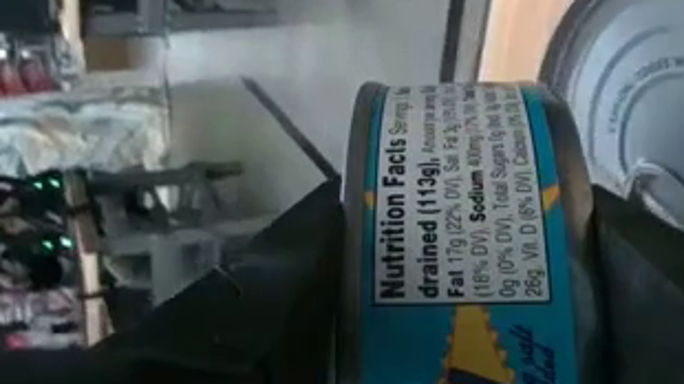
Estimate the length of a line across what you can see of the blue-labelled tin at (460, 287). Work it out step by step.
True span ≈ 3.1 cm
Opposite edges: (345, 287), (601, 287)
Span in the image = 601 - 345 = 256 px
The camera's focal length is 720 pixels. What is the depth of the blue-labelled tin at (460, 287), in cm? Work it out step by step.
Distance = focal length × true span / span in the image = 720 × 3.1 / 256 = 8.7 cm
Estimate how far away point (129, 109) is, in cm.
453.1
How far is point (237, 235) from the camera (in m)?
3.290
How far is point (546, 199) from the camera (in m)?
0.093
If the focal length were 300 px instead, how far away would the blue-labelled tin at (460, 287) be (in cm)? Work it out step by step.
Distance = focal length × true span / span in the image = 300 × 3.1 / 256 = 3.6 cm
